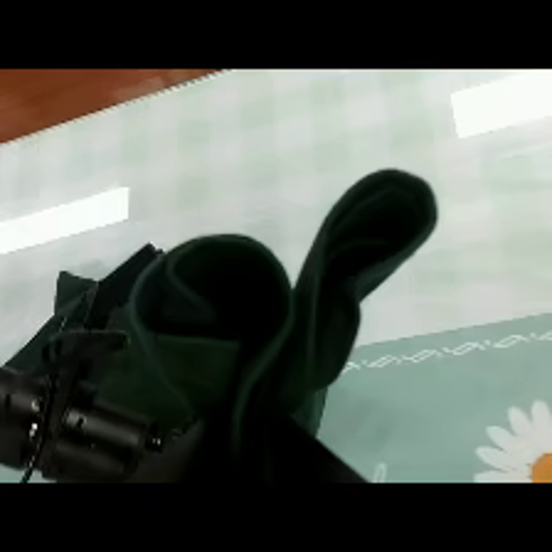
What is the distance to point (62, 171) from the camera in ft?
2.342

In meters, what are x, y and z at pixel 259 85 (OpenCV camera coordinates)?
(0.024, -0.258, 0.655)

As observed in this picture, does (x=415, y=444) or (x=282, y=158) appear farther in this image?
(x=282, y=158)

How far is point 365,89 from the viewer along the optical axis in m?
0.603

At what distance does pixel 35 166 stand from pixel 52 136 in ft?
0.152

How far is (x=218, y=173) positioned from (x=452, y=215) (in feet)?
0.832

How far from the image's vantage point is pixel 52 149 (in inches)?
28.93

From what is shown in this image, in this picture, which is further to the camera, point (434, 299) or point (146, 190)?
point (146, 190)

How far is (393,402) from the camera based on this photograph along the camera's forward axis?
1.592ft

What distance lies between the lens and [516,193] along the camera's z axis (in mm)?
511

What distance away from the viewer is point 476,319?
486 millimetres

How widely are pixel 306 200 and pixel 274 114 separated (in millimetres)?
123

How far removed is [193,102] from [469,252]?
372 mm

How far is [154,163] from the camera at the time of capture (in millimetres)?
668

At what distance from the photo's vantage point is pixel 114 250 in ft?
2.104

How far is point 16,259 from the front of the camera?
68.7cm

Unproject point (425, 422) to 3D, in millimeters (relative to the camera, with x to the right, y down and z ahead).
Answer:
(155, 96, 471)

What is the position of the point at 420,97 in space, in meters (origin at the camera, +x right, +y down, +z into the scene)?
(0.184, -0.214, 0.578)

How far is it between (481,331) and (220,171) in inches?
12.68

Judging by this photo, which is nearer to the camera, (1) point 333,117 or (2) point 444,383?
(2) point 444,383

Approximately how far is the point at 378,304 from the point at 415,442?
127 mm
